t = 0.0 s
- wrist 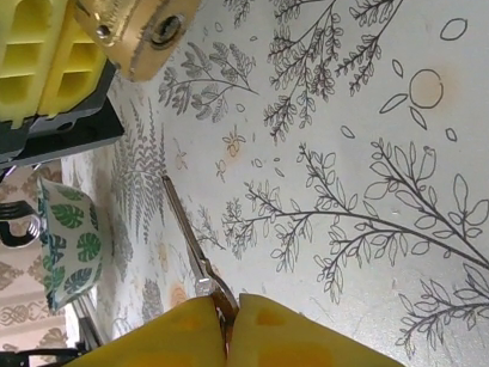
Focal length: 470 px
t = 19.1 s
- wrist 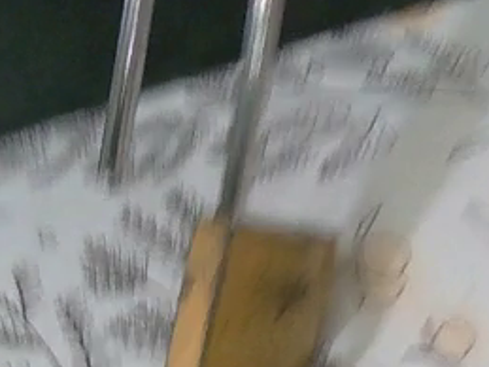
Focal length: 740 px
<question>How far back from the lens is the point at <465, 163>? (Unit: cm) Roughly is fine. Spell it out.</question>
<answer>Fourteen centimetres</answer>
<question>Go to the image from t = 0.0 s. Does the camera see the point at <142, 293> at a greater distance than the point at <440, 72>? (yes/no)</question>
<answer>Yes</answer>
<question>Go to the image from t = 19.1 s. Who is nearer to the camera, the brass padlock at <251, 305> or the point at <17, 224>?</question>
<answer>The brass padlock at <251, 305></answer>
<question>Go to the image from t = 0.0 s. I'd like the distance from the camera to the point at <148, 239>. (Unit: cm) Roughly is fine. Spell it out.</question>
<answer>Thirty-one centimetres</answer>
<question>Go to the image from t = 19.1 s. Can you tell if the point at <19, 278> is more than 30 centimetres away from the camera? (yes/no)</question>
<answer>No</answer>
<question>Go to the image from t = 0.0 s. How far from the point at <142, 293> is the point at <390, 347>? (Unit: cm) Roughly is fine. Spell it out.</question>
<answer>Twenty-four centimetres</answer>
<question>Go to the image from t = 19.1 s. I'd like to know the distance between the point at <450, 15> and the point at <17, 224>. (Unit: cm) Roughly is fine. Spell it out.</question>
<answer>Ten centimetres</answer>
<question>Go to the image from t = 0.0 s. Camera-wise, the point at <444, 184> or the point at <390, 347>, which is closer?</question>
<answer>The point at <444, 184></answer>
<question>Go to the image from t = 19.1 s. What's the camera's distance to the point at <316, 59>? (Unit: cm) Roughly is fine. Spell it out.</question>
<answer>Sixteen centimetres</answer>
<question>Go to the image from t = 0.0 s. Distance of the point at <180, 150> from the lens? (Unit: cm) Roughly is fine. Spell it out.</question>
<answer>Twenty-four centimetres</answer>
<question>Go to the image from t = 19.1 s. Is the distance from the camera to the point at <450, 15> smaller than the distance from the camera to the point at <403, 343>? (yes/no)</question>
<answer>No</answer>
